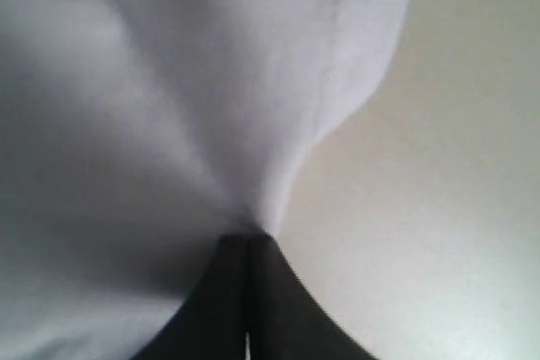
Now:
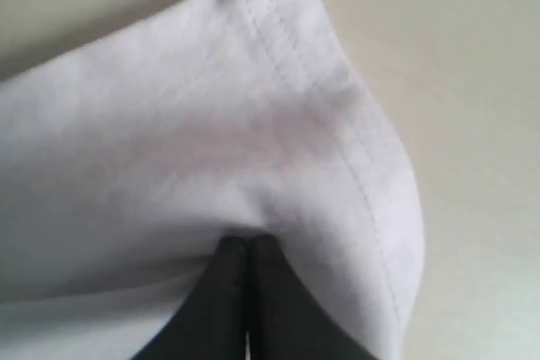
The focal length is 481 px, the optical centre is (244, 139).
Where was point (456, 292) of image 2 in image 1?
out of view
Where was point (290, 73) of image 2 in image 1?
out of view
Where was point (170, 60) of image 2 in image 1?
out of view
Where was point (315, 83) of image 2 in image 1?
out of view
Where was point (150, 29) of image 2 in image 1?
out of view
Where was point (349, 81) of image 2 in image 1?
out of view
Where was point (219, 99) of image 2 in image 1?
out of view
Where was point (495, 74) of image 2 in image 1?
out of view
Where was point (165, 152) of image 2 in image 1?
out of view
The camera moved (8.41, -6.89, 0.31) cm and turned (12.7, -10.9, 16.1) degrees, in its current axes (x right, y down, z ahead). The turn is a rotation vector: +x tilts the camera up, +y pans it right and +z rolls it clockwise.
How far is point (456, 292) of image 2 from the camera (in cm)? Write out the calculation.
In image 1: out of view, so can't triangulate
Estimated depth ≈ 13.2 cm
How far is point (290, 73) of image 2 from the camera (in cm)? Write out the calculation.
In image 1: out of view, so can't triangulate
Estimated depth ≈ 12.1 cm
